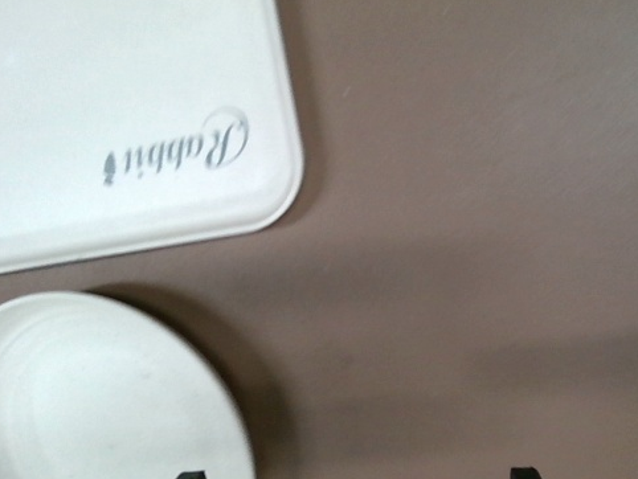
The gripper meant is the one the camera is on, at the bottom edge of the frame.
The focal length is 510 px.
Along where the gripper points, the separation between its tips and the plate seen at (94, 405) is 14.4 cm.
In the photo, the plate seen at (94, 405) is found to the left of the gripper.
